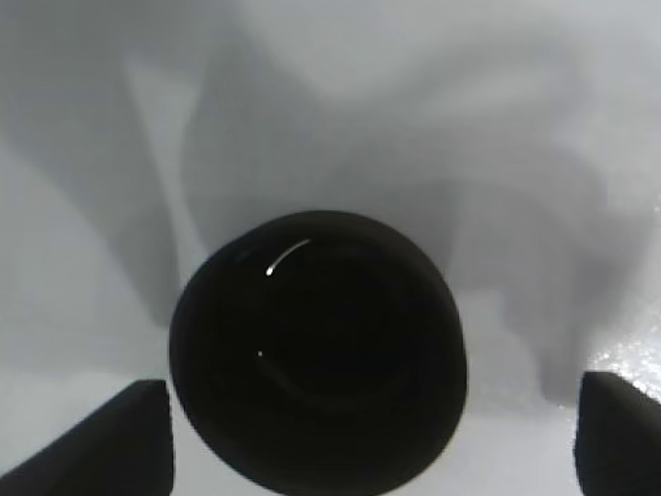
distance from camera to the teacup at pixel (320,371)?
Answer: 0.143 meters
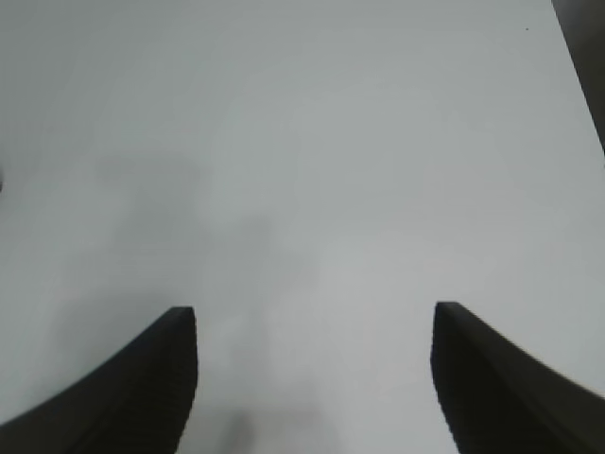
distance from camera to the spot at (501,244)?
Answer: 0.366 meters
